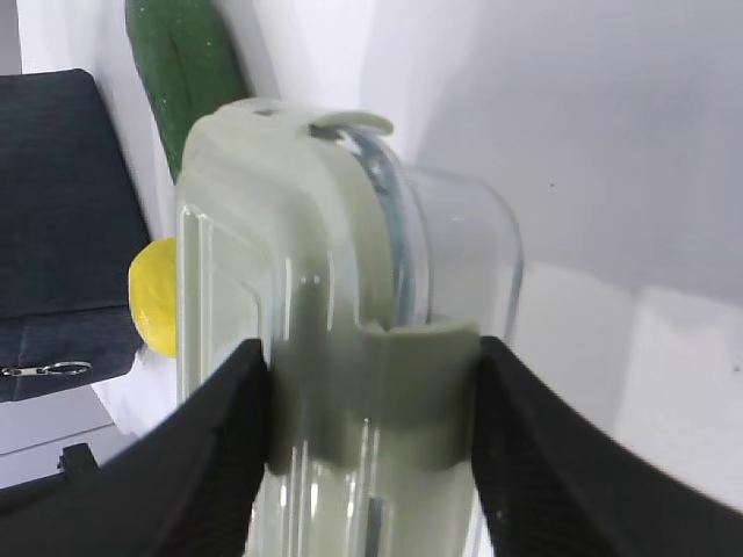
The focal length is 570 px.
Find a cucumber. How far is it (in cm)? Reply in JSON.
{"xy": [181, 45], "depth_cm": 25.1}
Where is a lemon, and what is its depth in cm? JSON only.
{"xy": [153, 267], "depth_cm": 30.4}
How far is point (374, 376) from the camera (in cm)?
9.1
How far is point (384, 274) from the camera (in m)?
0.092
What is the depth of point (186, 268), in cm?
15.1
